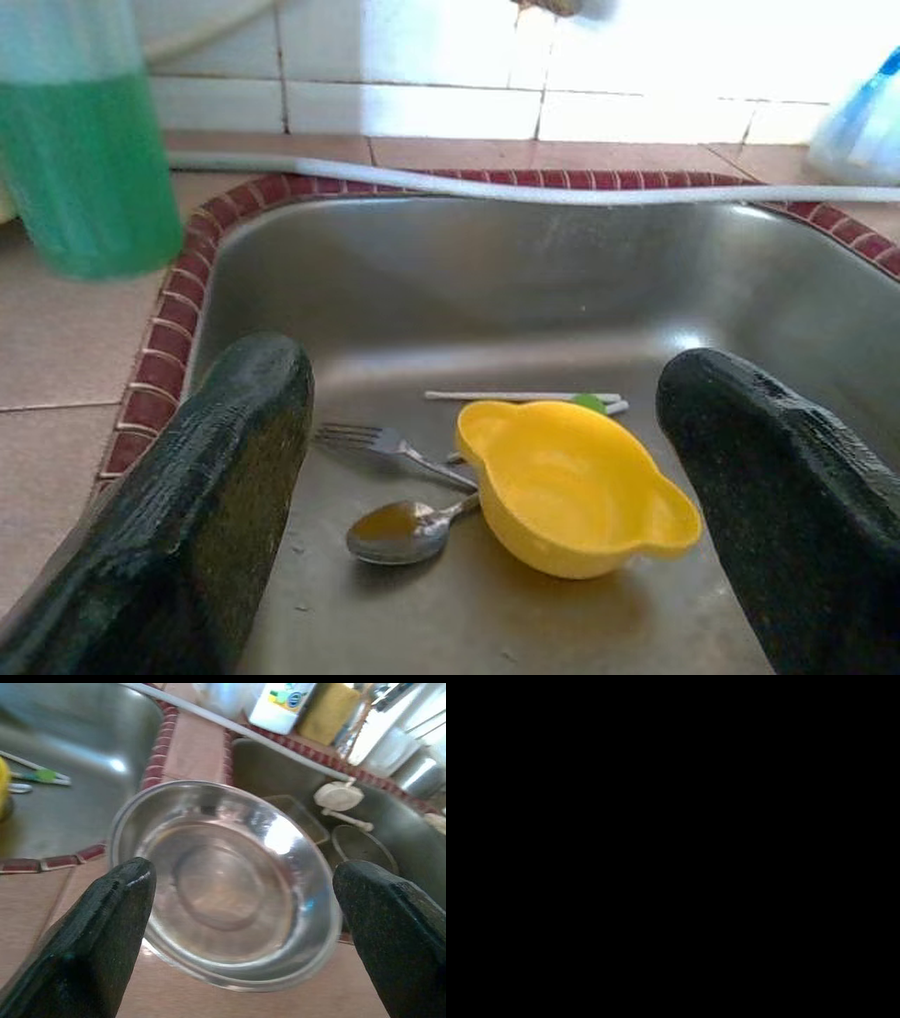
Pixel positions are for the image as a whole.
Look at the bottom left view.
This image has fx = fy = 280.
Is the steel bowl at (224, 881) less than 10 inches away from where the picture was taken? Yes.
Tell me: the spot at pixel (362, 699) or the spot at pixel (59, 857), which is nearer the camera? The spot at pixel (59, 857).
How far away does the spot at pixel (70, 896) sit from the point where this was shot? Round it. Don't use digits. Six inches.
